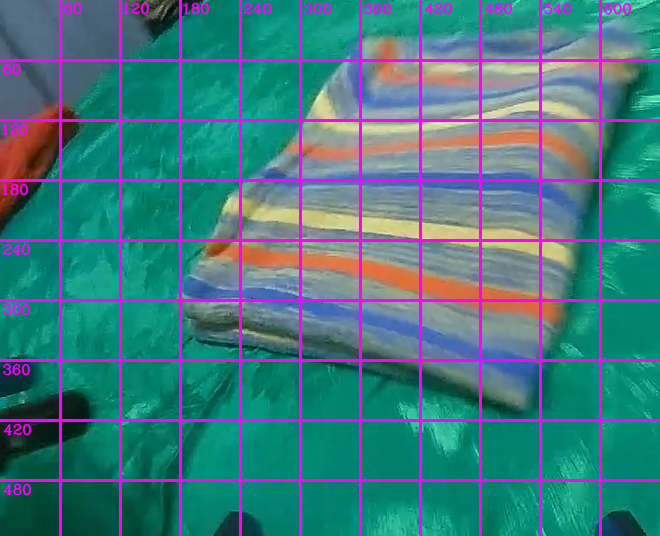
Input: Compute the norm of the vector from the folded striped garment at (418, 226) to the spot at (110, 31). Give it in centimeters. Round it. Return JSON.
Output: {"answer_cm": 205}
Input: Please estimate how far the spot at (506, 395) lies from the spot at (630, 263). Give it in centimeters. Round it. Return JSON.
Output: {"answer_cm": 7}
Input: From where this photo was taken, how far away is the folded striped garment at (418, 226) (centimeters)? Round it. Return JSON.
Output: {"answer_cm": 20}
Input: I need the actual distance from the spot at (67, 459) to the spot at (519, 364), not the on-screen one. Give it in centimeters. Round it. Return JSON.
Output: {"answer_cm": 20}
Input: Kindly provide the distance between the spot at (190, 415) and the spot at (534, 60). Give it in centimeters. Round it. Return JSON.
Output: {"answer_cm": 25}
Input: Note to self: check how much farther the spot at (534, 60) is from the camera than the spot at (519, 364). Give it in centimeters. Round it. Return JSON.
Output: {"answer_cm": 11}
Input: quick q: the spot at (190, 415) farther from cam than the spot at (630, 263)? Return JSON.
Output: {"answer": true}
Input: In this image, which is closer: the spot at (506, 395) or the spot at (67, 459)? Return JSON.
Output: {"answer": "spot at (506, 395)"}
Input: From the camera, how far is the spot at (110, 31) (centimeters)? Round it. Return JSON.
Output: {"answer_cm": 175}
